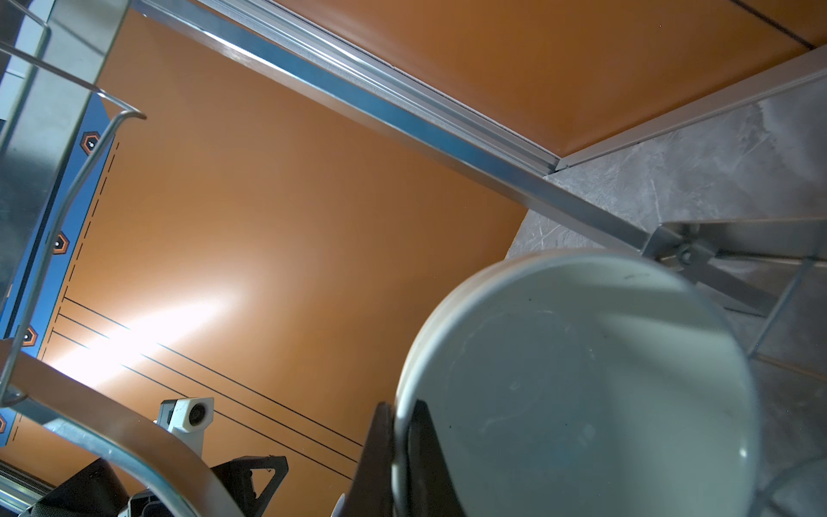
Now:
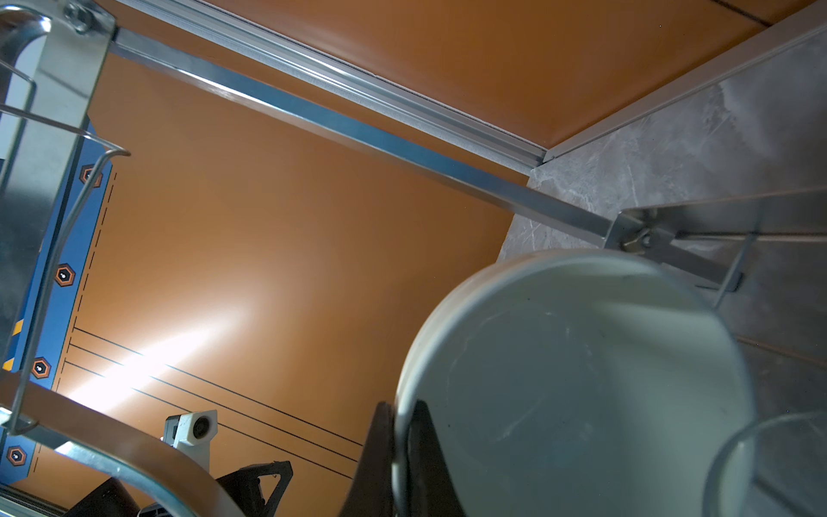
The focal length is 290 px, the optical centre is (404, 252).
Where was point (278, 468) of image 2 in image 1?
[274, 462]
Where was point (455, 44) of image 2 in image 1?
[479, 40]
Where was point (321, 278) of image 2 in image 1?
[322, 268]
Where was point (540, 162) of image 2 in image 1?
[553, 170]
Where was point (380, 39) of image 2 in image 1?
[402, 29]
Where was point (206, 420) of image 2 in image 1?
[202, 407]
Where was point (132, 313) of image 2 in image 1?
[125, 287]
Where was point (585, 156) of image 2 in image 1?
[604, 166]
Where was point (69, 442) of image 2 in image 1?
[59, 418]
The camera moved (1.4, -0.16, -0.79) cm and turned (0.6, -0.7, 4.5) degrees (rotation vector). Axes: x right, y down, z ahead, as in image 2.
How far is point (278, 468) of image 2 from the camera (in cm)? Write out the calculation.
In image 1: (274, 462)
Lens distortion: small, but non-square pixels can throw off triangulation
Estimated depth ≈ 32.6 cm
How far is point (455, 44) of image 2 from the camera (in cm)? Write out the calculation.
In image 1: (479, 40)
Lens distortion: small, but non-square pixels can throw off triangulation
Estimated depth ≈ 36.2 cm
